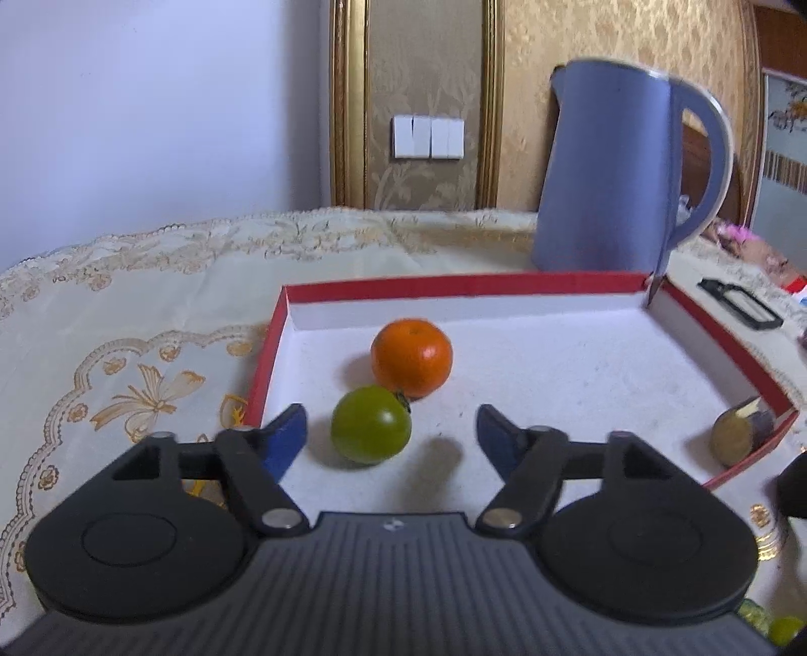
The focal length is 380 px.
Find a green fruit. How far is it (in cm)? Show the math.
Location: (371, 422)
Endpoints: (331, 425), (411, 425)
Span in the image = 411 - 331 = 80 px
Real span ≈ 3.4 cm
Distance from the camera = focal length * real span / span in the image = 380 * 3.4 / 80 = 16.1 cm
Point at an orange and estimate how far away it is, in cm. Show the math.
Location: (410, 353)
Endpoints: (374, 340), (449, 373)
Span in the image = sqrt((449 - 374)^2 + (373 - 340)^2) = 82 px
Real span ≈ 4.3 cm
Distance from the camera = focal length * real span / span in the image = 380 * 4.3 / 82 = 19.9 cm
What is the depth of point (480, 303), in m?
0.27
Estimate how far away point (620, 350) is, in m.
0.24
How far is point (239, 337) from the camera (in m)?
0.25
